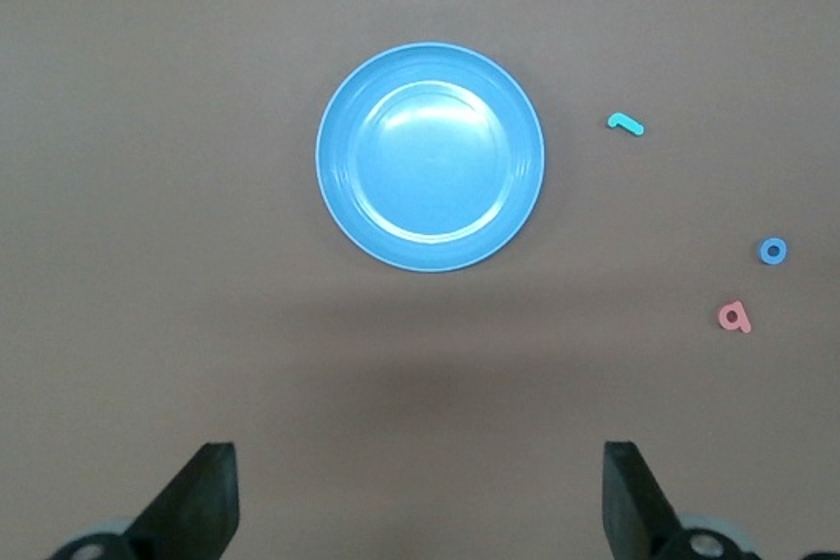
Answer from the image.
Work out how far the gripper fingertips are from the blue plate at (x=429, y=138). Approximately 0.411 m
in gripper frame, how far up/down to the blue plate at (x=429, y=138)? Up by 0.101 m
